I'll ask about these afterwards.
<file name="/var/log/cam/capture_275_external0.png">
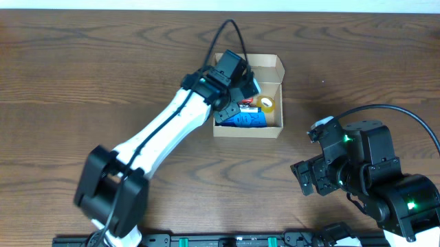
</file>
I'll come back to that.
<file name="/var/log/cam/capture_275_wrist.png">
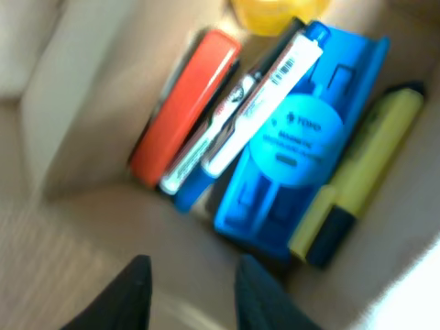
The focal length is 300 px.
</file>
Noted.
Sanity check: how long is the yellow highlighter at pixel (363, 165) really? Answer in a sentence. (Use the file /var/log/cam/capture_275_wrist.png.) End to end, the yellow highlighter at pixel (363, 165) spans about 11 centimetres.
